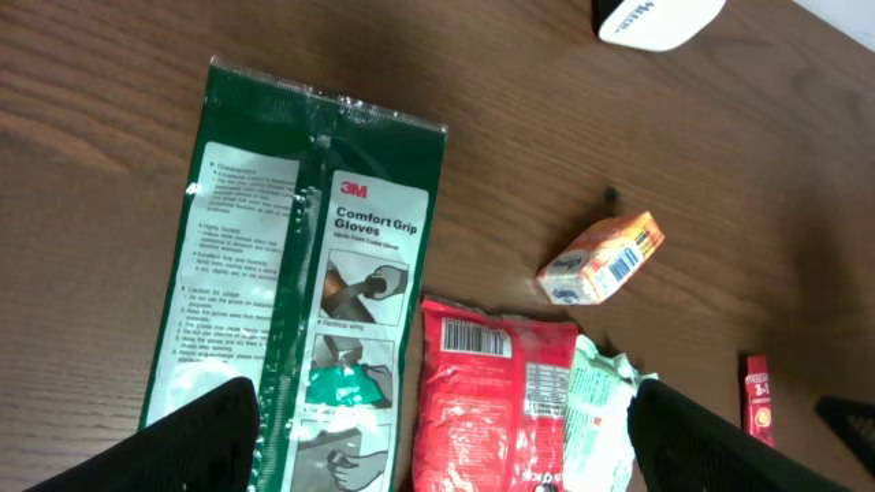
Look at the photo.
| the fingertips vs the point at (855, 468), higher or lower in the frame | Higher. |
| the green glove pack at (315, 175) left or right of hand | Left. |
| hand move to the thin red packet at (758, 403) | 27.7 centimetres to the right, 21.9 centimetres down, 21.4 centimetres forward. |
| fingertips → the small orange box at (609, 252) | 21.6 centimetres. |
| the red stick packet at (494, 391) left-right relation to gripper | Right. |
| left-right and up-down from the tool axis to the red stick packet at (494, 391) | 3.2 centimetres to the right, 12.0 centimetres down. |
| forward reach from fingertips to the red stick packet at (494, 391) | 12.8 centimetres. |
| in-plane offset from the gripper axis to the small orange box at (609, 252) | 10.7 centimetres to the right, 5.4 centimetres down. |
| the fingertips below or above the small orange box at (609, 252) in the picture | Below. |
